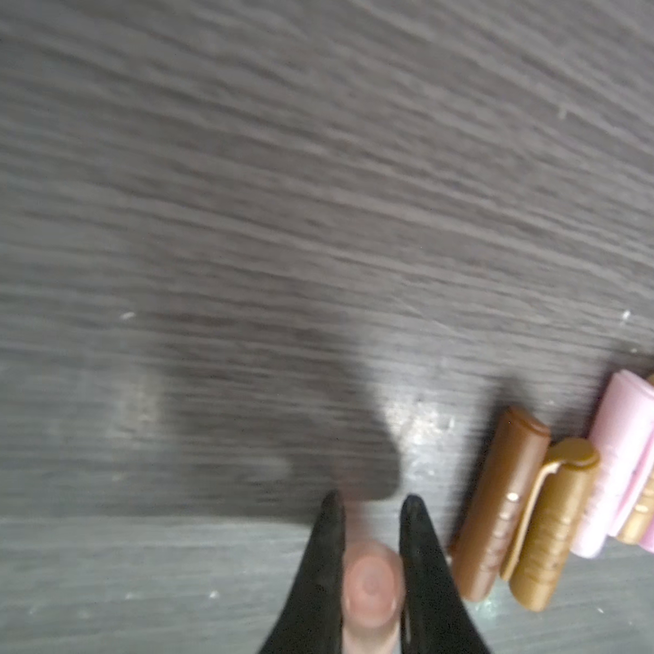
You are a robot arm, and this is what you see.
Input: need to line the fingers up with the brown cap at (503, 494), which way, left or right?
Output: Right.
